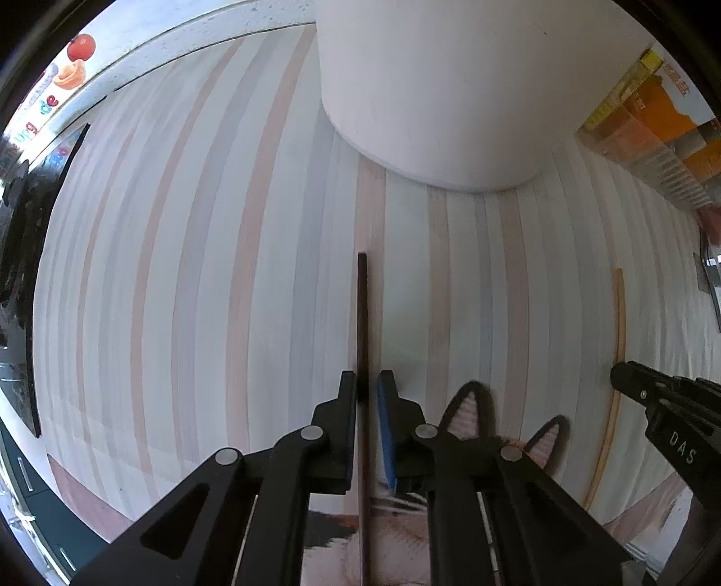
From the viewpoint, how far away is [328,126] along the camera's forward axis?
0.497 ft

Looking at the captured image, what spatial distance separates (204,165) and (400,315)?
0.162 metres

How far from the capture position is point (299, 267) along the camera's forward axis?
142mm

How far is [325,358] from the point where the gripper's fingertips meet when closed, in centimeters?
2.2

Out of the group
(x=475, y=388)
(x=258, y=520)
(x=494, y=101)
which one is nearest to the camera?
(x=258, y=520)

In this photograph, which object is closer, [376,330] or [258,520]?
[258,520]

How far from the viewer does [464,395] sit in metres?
0.138

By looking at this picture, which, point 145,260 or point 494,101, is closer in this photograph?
point 494,101

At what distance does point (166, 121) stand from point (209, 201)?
4.76 inches

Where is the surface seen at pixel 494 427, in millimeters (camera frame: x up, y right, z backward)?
(-70, 76, -137)

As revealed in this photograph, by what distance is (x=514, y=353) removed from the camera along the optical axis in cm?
14.1

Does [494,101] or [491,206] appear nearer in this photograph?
[494,101]

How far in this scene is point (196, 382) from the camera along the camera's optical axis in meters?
0.134

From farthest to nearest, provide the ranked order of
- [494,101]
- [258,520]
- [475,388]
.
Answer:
[475,388] → [494,101] → [258,520]

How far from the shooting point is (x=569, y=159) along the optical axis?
6.20 inches

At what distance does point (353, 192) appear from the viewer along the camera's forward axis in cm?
14.7

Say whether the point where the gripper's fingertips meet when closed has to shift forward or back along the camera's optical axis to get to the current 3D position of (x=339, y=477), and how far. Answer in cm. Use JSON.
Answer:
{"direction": "back", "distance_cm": 6.5}

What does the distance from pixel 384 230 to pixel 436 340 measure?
0.065m

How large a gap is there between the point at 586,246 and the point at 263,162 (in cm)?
22.9

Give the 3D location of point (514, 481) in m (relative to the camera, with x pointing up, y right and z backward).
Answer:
(-0.047, 0.040, -0.055)

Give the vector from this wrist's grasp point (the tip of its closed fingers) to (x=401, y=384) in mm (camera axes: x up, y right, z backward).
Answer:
(-6, 20, -7)

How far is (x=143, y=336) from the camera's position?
0.444ft

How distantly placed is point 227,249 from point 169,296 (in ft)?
0.160

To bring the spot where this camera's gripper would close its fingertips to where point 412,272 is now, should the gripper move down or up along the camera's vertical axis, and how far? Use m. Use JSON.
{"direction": "up", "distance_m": 0.052}

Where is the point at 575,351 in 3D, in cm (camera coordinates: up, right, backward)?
(-3.0, 14.0, -14.2)

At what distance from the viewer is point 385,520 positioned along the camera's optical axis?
12.7 centimetres

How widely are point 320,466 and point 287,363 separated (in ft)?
0.246
